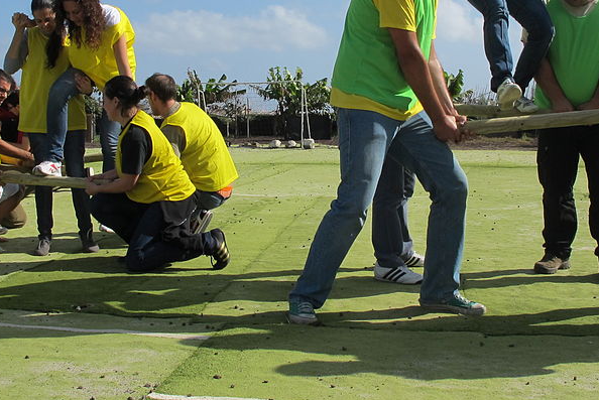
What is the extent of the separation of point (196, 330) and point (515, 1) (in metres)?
2.60

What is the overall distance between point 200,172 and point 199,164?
58 mm

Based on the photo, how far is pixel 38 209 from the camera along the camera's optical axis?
6189mm

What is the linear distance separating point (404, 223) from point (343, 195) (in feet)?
4.77

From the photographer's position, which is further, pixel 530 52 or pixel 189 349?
pixel 530 52

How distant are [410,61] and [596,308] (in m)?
1.64

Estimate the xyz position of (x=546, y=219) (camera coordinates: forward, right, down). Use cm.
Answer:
(531, 154, 12)

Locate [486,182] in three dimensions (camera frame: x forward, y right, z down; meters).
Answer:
(11.16, 2.46, -0.23)

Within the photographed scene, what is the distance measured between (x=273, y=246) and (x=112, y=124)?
4.91ft

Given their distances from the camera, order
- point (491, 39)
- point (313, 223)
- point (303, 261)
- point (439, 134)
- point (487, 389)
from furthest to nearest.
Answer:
1. point (313, 223)
2. point (303, 261)
3. point (491, 39)
4. point (439, 134)
5. point (487, 389)

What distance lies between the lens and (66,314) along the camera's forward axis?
14.2 feet

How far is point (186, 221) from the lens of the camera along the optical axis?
5.66 meters

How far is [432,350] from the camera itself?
365 centimetres

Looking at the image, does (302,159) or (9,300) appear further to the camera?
(302,159)

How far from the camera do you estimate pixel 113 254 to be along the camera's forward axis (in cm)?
603

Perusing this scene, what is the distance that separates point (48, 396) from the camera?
3.10 metres

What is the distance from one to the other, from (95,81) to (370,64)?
2816 millimetres

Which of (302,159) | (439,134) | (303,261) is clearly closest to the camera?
(439,134)

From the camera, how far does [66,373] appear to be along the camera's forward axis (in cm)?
337

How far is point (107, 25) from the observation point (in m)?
5.94

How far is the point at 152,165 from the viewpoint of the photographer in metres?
5.54

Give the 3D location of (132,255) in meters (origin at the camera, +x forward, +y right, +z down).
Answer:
(5.33, -1.04, 0.34)

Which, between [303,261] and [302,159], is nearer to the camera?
[303,261]
